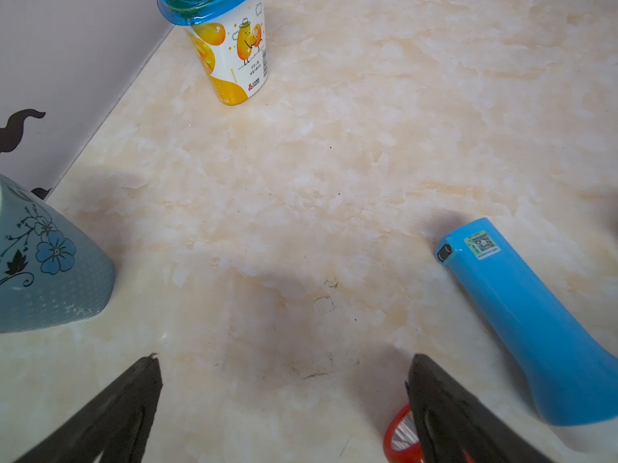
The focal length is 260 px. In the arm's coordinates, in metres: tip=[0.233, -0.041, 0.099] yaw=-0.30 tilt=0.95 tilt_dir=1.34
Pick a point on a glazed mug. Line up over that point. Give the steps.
Glazed mug: at (3, 269)
Where the gripper would land: (292, 371)
Offset right in the image ≈ -0.135 m
Offset up in the image ≈ 0.042 m
Image right, in the arm's axes = (cos(yaw), sin(yaw)) = (cos(-0.30), sin(-0.30)) = (0.955, -0.296)
Image up, in the arm's axes = (-sin(yaw), cos(yaw)) = (0.296, 0.955)
Move = offset right × image right + offset up × image up = -0.135 × (0.955, -0.296) + 0.042 × (0.296, 0.955) = (-0.116, 0.080) m
New position = tip + move = (0.233, -0.041) + (-0.116, 0.080) = (0.117, 0.039) m
Length of the move = √((-0.116)² + 0.080²) = 0.141 m
Lined up already (within 0.02 m)? 0.141 ≥ 0.02, so no
